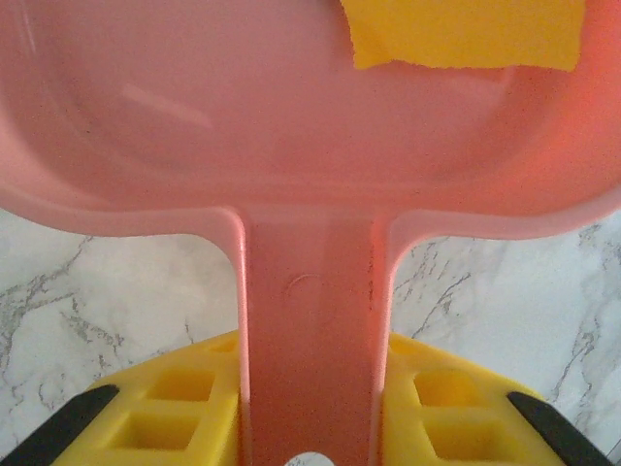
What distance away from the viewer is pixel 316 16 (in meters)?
0.09

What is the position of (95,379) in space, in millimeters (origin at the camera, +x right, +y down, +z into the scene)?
(-66, 46, 116)

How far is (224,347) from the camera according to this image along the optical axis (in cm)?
8.4

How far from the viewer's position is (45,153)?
0.239 feet

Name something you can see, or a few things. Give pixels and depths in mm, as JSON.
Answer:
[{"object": "pink dustpan", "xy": [292, 127], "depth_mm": 91}]

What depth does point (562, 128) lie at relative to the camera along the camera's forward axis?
0.08 meters

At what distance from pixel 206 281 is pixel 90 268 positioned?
0.03 meters

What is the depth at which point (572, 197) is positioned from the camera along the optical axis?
66 mm

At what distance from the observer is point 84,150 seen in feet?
0.28

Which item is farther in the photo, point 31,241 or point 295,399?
point 31,241

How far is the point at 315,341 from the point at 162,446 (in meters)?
0.03

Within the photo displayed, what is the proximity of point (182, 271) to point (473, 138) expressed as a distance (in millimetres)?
84

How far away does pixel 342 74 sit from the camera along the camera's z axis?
3.52 inches

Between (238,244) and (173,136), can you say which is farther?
(173,136)

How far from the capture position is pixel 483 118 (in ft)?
0.30

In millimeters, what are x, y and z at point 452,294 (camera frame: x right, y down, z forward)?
(45, 20, 119)

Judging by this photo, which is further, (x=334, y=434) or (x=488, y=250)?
(x=488, y=250)

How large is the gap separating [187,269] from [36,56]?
0.197 ft
